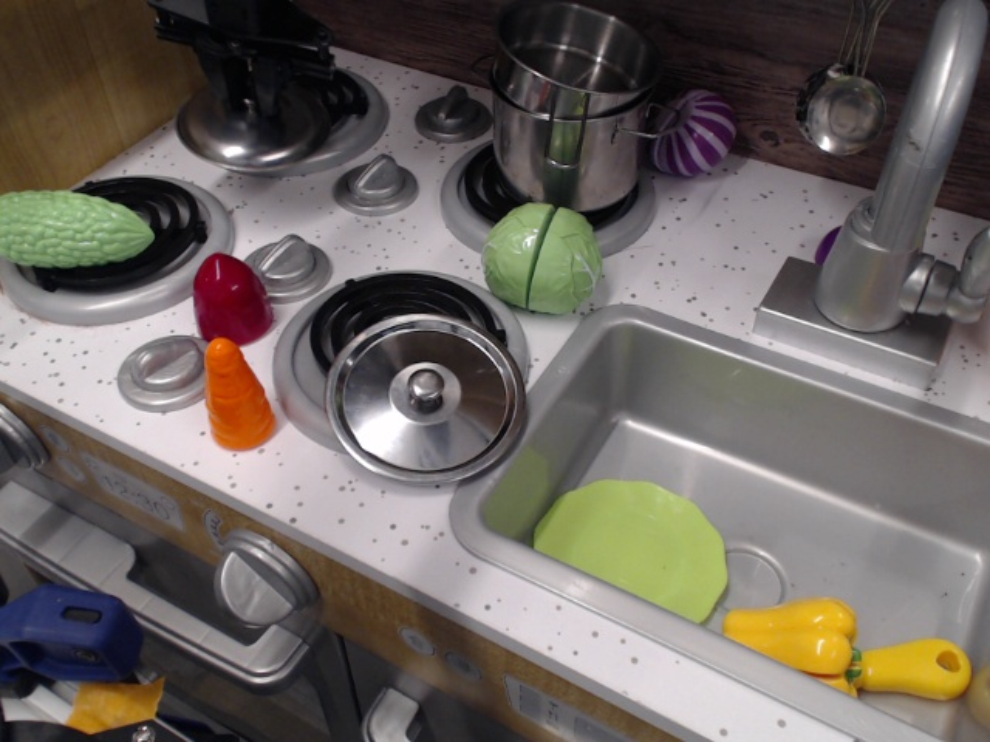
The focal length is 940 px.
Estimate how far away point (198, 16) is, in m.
0.506
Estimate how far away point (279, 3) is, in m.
0.516
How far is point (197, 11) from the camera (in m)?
0.507
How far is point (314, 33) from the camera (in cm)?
51.1
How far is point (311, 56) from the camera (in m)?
0.527
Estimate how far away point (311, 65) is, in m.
0.526
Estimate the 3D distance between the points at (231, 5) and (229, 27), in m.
0.017
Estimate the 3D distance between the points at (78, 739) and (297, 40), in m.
0.374
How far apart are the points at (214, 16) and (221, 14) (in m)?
0.005
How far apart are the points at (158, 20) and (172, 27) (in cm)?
0.9
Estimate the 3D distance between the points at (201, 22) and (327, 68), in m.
0.069
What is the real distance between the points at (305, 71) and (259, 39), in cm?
3.3
